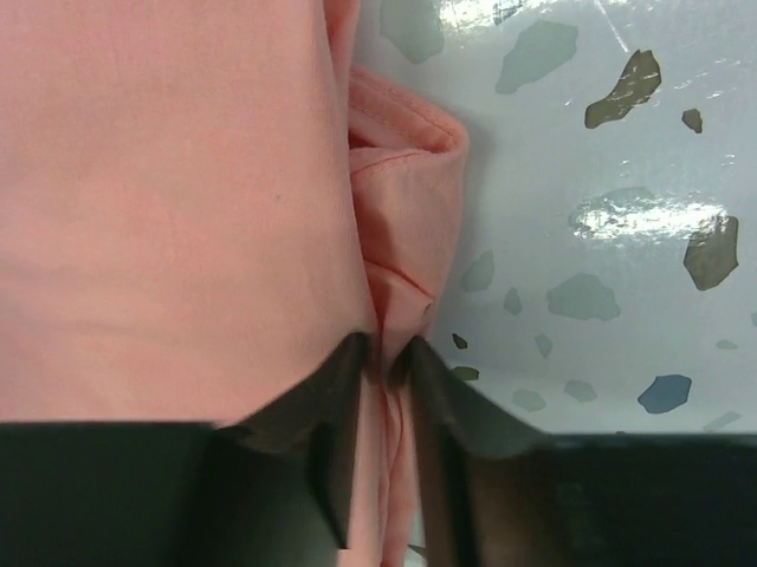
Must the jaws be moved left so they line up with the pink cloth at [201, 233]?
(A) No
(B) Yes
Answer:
B
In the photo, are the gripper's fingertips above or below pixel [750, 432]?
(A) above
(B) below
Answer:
A
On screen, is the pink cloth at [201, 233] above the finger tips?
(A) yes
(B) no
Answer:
A
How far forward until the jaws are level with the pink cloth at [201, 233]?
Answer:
1.8 centimeters
